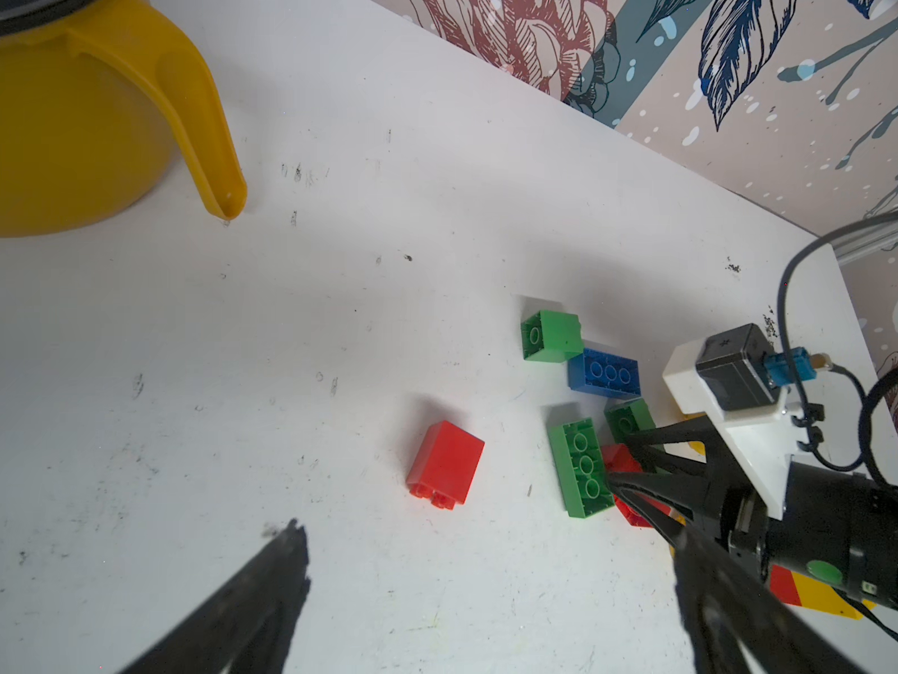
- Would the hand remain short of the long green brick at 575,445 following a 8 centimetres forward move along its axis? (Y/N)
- Y
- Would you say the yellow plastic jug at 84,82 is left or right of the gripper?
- left
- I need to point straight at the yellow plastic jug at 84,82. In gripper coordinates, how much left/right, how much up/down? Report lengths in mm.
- left: 163 millimetres; up: 102 millimetres
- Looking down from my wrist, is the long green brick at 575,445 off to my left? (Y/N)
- N
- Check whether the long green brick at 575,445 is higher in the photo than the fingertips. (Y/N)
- Y
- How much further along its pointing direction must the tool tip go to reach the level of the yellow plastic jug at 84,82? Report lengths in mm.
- around 116 millimetres
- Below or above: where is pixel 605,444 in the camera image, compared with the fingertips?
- above
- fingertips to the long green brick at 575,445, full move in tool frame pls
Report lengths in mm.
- right: 69 millimetres; down: 124 millimetres; forward: 166 millimetres
